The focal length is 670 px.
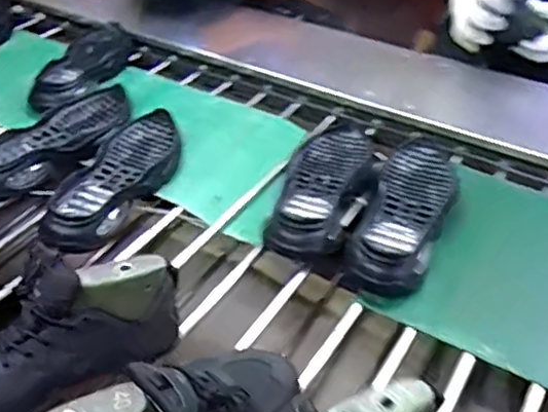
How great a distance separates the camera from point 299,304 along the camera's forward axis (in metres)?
1.257

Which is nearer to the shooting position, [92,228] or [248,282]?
[92,228]

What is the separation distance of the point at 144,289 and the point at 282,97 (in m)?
0.659

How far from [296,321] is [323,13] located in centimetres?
103.6

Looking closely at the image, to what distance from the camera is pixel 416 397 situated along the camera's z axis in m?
0.584

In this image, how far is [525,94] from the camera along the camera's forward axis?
1.333 m

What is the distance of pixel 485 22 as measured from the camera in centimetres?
122.9

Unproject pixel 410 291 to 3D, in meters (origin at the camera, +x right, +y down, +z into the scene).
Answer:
(0.169, 0.106, 0.844)

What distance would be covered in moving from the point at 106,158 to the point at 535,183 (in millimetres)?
671

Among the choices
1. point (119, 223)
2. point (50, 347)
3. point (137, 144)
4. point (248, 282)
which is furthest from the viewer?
point (248, 282)

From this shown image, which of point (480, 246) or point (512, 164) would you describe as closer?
point (480, 246)

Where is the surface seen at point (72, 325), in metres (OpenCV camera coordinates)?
(-0.198, 0.117, 0.648)

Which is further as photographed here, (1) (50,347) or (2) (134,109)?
(2) (134,109)

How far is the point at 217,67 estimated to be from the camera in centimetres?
134.9

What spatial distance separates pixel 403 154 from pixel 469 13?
0.392 m

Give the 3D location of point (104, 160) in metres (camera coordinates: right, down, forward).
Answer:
(-0.256, -0.068, 0.992)

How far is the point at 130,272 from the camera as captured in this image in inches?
26.68

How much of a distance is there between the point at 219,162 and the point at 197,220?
0.550ft

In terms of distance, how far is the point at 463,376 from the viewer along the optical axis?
0.756 metres

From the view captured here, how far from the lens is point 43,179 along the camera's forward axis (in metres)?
1.016

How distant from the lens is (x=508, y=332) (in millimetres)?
817

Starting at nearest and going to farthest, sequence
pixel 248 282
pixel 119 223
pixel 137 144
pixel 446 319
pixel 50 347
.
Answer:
pixel 50 347, pixel 446 319, pixel 119 223, pixel 137 144, pixel 248 282

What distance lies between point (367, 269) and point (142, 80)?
65.7 centimetres
